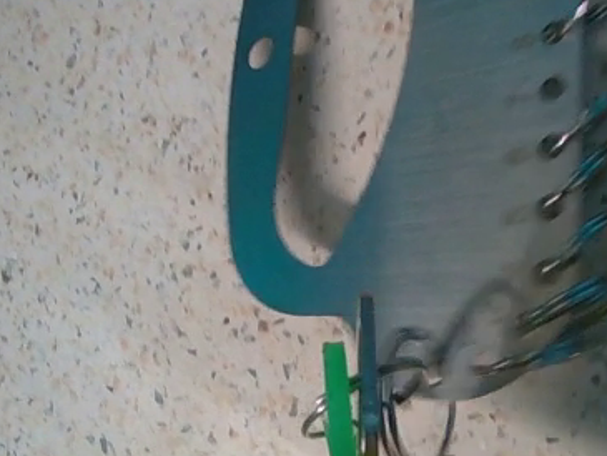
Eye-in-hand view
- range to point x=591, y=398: 11.2 centimetres
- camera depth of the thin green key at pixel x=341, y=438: 7.0 centimetres
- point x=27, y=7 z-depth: 23.0 centimetres
